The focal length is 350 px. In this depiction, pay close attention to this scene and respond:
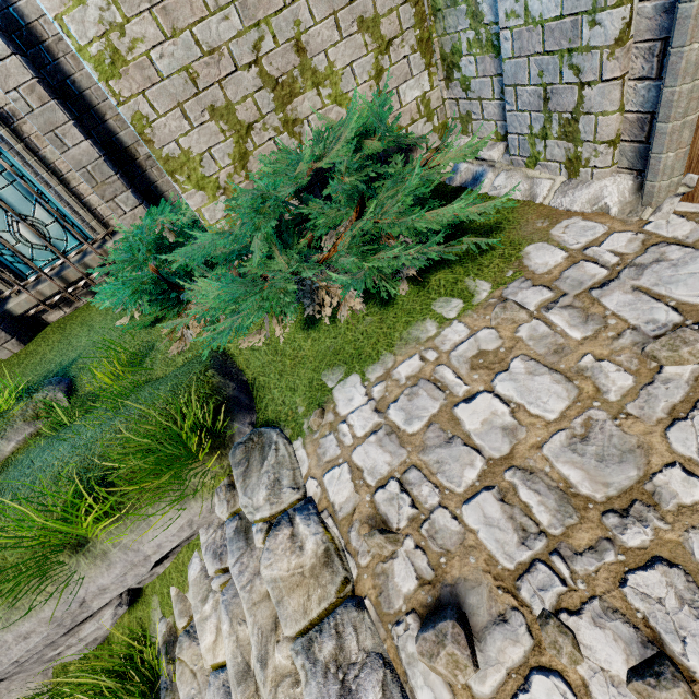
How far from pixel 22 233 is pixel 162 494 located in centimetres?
525

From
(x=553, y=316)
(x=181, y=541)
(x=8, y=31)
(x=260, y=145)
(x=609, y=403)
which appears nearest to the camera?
(x=609, y=403)

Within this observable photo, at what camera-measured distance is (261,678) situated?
80.5 inches

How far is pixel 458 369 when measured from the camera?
2434 mm

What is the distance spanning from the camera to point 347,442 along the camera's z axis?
250cm

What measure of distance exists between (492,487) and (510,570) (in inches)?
15.3

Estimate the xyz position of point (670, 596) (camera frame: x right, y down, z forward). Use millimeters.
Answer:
(1275, 984, 1391)

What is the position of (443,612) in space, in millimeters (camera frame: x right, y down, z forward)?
(441, 1227, 1633)

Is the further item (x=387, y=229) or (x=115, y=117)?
(x=115, y=117)

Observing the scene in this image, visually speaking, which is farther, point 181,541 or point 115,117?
point 115,117

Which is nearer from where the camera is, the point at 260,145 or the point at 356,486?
the point at 356,486

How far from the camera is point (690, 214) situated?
7.57ft

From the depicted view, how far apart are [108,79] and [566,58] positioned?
11.2 ft

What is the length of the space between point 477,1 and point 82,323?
650cm

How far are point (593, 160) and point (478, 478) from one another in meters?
2.48

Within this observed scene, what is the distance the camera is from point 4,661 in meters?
2.76

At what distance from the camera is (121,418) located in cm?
345

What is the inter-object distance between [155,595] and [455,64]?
602cm

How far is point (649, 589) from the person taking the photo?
4.70 ft

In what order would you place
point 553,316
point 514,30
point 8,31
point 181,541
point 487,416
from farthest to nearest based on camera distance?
1. point 8,31
2. point 181,541
3. point 514,30
4. point 553,316
5. point 487,416

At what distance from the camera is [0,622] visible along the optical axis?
8.93ft

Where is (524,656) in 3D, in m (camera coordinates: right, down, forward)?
(0.74, 1.29, 1.47)

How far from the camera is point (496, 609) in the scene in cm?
160
